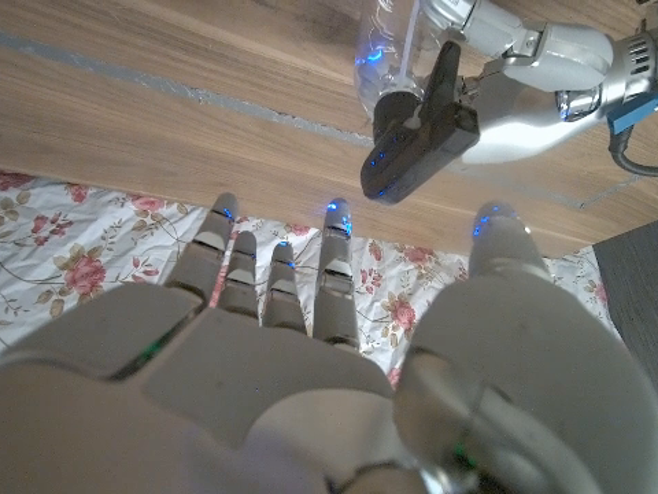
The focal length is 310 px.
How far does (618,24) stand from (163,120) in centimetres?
51.3

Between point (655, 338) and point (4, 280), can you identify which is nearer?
point (4, 280)

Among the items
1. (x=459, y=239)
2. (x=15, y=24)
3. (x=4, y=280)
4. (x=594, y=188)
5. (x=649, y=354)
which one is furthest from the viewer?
(x=649, y=354)

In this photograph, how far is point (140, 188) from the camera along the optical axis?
53.8cm

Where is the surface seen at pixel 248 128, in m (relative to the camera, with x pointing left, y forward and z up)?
(0.108, 0.420, 0.148)

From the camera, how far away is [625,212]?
621mm

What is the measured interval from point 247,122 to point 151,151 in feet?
0.528

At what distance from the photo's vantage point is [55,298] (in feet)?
1.535

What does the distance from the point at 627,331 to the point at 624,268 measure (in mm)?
319

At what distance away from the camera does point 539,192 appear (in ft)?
1.840

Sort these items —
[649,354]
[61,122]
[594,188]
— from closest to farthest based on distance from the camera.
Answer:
[61,122] < [594,188] < [649,354]

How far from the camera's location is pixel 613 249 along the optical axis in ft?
5.676

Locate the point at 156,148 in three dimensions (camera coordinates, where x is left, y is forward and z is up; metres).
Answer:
(0.250, 0.451, 0.131)

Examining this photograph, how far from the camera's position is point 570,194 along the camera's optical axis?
1.857 ft

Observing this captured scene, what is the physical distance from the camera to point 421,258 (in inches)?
29.08

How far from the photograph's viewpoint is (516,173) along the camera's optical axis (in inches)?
20.11

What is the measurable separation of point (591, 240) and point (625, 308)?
133.9 centimetres

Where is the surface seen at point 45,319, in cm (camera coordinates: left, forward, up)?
(42.1, 45.4, -10.0)

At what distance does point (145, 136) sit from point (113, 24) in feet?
0.483

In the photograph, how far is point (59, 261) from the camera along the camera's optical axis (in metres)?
0.487

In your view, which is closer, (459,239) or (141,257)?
(141,257)

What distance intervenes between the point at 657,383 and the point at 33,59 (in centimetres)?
237.7

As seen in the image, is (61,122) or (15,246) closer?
(61,122)
